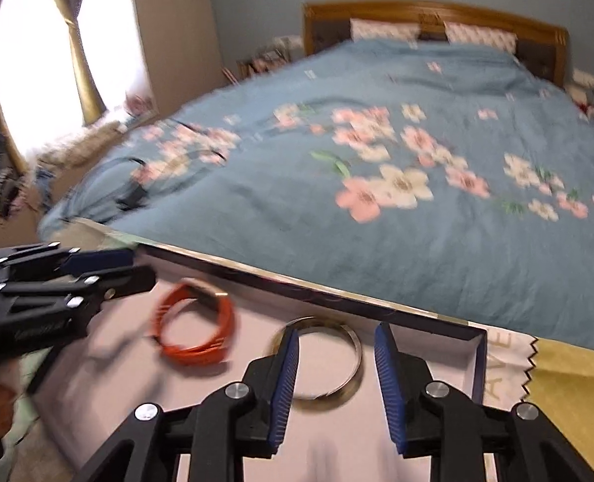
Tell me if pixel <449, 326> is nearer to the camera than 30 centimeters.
Yes
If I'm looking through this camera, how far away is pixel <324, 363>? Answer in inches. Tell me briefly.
Seen from the camera, pixel <324, 363> lies at a depth of 7.2 inches.
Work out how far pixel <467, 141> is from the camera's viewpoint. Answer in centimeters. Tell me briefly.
The estimated depth of pixel <467, 141> from the camera is 59.1 centimeters.
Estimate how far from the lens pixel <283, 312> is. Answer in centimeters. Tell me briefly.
Seen from the camera, pixel <283, 312> lies at a depth of 21.2 centimeters.
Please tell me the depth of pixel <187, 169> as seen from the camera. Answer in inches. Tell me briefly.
From the lens, pixel <187, 169> is about 27.7 inches away.
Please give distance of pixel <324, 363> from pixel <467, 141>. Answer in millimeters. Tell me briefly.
The segment joining pixel <324, 363> and pixel <467, 141> has a length of 631 millimeters.
